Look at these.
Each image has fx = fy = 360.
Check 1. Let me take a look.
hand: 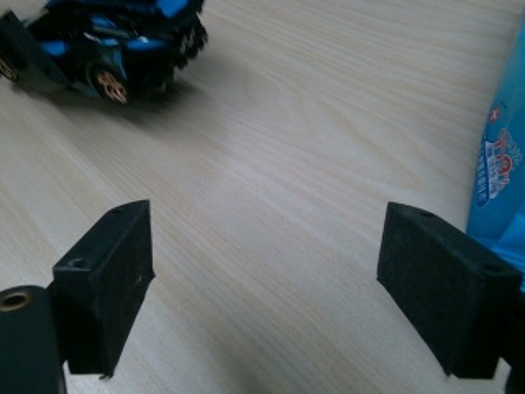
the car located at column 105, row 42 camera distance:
6.7 inches
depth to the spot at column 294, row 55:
9.0 inches
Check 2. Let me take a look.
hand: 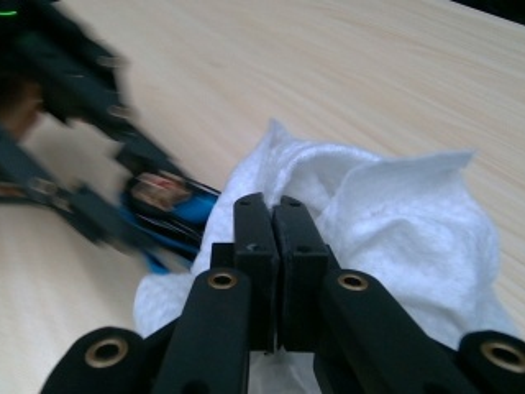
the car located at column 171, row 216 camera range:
5.3 inches
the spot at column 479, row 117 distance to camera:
10.5 inches
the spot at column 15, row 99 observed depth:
5.9 inches
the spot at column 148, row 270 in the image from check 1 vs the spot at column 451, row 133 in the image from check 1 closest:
the spot at column 148, row 270 in the image from check 1
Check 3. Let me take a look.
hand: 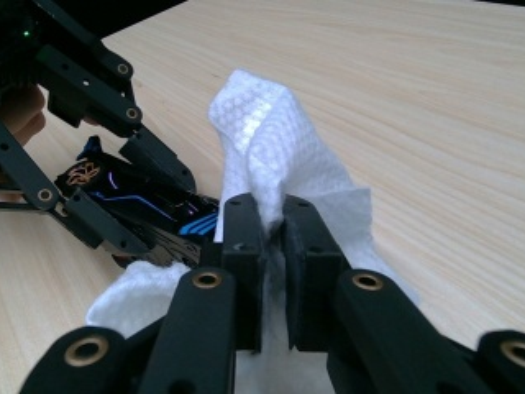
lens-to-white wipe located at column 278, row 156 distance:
4.3 inches
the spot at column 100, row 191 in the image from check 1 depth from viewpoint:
6.7 inches
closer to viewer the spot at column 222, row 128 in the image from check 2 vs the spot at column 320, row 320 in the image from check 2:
the spot at column 320, row 320 in the image from check 2
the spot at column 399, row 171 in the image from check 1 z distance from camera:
6.8 inches
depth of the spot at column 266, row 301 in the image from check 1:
5.4 inches
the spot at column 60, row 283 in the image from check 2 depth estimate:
6.8 inches
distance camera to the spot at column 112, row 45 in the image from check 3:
17.6 inches
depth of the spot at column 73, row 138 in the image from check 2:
9.5 inches
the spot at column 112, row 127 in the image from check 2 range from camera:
5.5 inches
